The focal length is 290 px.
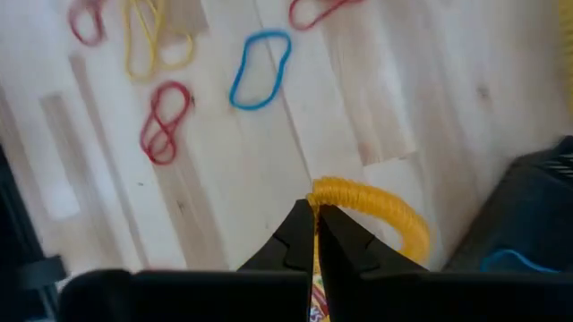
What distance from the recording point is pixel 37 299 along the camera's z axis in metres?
0.289

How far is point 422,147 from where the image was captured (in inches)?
9.04

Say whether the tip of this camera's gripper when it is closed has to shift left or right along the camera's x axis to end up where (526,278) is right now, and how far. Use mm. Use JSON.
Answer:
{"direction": "right", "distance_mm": 18}

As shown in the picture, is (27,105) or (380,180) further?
(27,105)

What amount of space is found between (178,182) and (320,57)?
0.163m

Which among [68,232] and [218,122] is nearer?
[218,122]

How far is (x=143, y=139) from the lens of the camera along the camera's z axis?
260mm

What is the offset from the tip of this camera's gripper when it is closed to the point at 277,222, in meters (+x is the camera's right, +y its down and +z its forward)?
(-0.018, 0.033, 0.143)

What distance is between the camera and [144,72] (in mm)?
253

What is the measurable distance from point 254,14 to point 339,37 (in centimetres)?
7.2

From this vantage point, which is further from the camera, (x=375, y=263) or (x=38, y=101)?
(x=38, y=101)

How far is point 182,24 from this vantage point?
0.244 m

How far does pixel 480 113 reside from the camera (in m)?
0.221

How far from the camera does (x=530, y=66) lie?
8.42 inches

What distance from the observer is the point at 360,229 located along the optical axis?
0.258 feet

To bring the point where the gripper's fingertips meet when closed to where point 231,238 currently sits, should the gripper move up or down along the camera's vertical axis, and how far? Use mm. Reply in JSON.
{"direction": "down", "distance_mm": 49}

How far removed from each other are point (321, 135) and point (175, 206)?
146mm

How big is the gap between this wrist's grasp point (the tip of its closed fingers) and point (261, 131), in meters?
0.147

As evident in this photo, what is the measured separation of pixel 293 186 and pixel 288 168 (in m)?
0.016

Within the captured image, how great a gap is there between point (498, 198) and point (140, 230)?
11.85 inches

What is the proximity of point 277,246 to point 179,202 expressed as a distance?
0.215m

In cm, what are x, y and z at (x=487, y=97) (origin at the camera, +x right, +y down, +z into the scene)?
(15.3, -5.0, 22.0)

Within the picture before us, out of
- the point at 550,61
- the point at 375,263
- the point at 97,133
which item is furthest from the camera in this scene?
the point at 97,133

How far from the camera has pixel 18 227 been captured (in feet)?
0.933

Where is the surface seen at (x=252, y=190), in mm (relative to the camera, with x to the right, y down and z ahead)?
(-29, 24, 252)

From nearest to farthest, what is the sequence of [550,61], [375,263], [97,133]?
[375,263]
[550,61]
[97,133]

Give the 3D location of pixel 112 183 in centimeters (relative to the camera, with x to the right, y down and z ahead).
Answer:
(-16.2, 1.9, 26.9)
